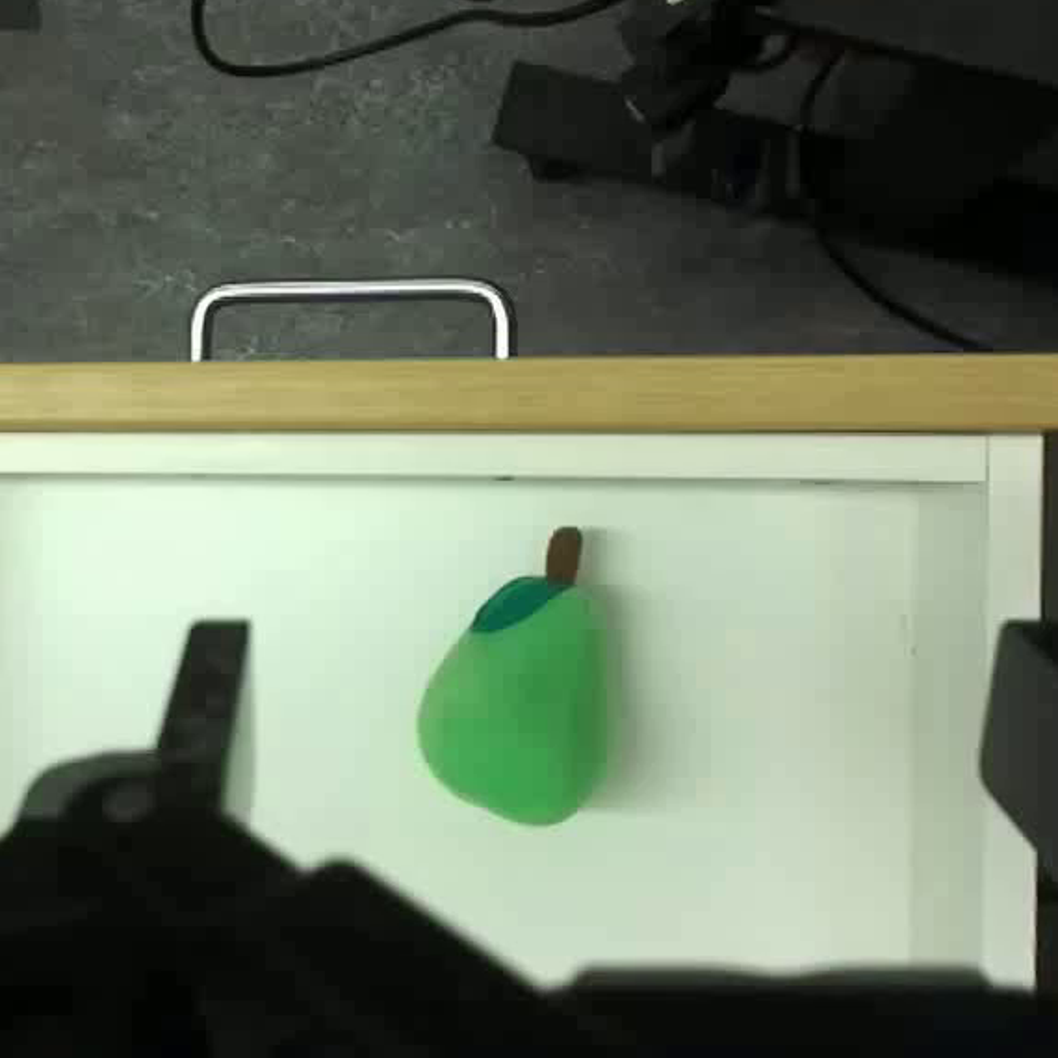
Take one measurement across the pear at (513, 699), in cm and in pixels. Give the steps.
True span: about 7.4 cm
Edge pixels: (513, 580), (513, 821)
Span in pixels = 821 - 580 = 241 px
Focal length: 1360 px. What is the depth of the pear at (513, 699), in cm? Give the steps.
Distance from the camera = focal length * true span / span in pixels = 1360 * 7.4 / 241 = 41.8 cm
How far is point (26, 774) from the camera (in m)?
0.523
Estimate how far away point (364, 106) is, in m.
1.208
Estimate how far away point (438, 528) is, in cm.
49.2
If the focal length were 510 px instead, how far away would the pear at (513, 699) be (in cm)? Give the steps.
Distance from the camera = focal length * true span / span in pixels = 510 * 7.4 / 241 = 15.7 cm
